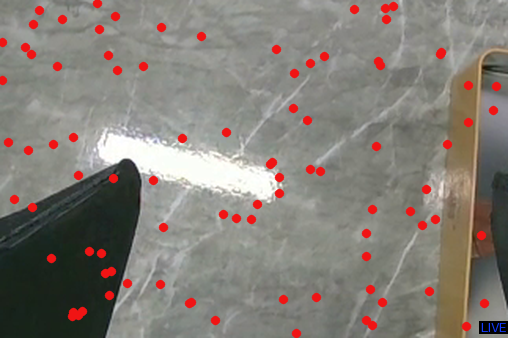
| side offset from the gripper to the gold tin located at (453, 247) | 8 cm to the right. |
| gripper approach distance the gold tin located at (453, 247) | 10 cm. |
